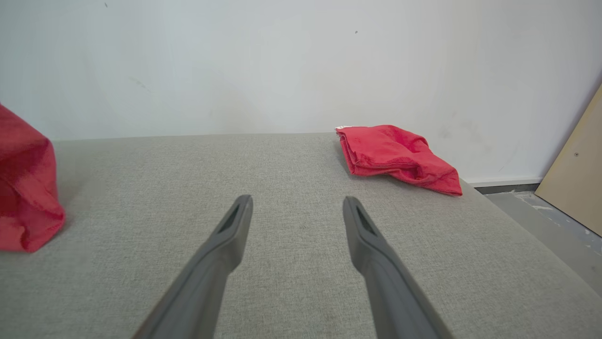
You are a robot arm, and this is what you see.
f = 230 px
Tell me which of the surface at x=357, y=237 and the surface at x=170, y=95 sits nearer to the lens.
(A) the surface at x=357, y=237 (B) the surface at x=170, y=95
Answer: (A)
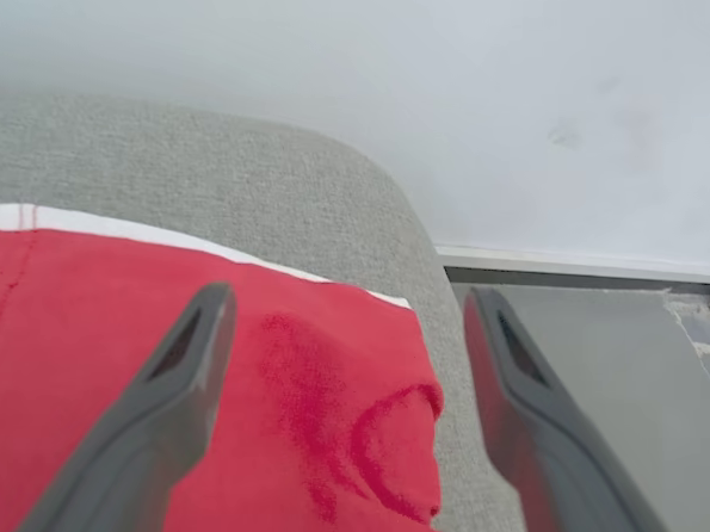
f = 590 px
Tell me which of the surface at x=24, y=175 and the surface at x=191, y=30 sits nearer to the lens.
(A) the surface at x=24, y=175 (B) the surface at x=191, y=30
Answer: (A)
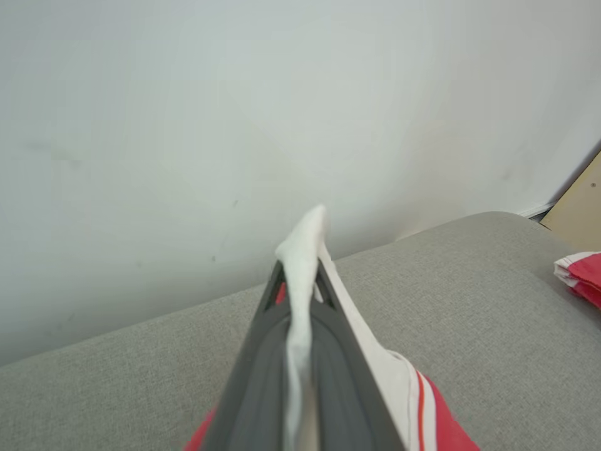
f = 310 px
Tell me which of the pale wall near x=141, y=126 and the surface at x=71, y=424 sits nearer to the lens.
(A) the pale wall near x=141, y=126 (B) the surface at x=71, y=424
Answer: (B)
